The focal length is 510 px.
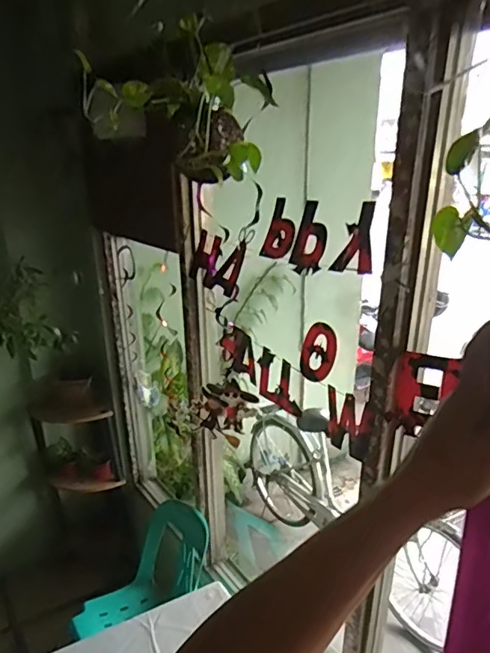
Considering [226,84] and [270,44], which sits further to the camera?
[270,44]

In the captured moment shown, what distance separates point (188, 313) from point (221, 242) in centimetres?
28.8

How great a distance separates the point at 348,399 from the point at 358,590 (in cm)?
70.5

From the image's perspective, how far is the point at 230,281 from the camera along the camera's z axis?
122.8 cm

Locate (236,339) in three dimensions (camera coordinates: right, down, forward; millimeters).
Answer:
(-19, 43, 1364)

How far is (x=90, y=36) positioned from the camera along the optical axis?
157.7 cm

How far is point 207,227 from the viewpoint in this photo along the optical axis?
1431 millimetres

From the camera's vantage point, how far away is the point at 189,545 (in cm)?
177.8

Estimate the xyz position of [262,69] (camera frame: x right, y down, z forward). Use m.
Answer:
(0.040, -0.487, 1.114)

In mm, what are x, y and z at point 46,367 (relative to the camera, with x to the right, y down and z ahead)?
(-841, 195, 2259)

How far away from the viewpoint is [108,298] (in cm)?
210.9

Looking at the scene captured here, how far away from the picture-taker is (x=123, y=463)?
232.0 cm

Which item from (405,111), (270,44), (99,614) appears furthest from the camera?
(99,614)

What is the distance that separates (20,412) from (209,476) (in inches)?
44.80

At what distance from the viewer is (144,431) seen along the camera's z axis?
2329mm

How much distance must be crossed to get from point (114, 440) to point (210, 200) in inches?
52.54

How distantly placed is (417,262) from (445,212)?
0.434 metres

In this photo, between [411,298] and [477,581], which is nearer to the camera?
[477,581]

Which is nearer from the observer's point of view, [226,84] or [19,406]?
[226,84]

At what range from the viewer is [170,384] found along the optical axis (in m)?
2.423

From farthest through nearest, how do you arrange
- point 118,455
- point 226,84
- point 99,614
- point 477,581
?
point 118,455 > point 99,614 > point 226,84 > point 477,581

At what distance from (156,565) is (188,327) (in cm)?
93.7

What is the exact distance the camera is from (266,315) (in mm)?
2887
